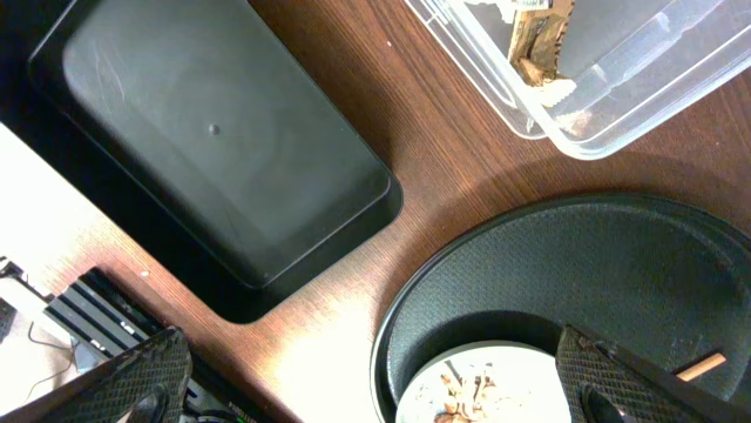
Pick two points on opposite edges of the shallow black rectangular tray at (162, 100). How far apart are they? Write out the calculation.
True size: about 18.4 cm
Edges: (106, 213), (268, 29)
Size in pixels = sqrt((268 - 106)^2 + (213 - 29)^2) = 245 px
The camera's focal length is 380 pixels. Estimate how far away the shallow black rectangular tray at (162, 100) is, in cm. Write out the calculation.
Depth = focal length * true size / size in pixels = 380 * 18.4 / 245 = 28.5 cm
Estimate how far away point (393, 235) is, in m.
0.325
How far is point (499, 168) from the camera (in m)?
0.300
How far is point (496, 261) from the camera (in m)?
0.326
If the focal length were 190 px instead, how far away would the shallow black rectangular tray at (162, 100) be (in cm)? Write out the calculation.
Depth = focal length * true size / size in pixels = 190 * 18.4 / 245 = 14.3 cm
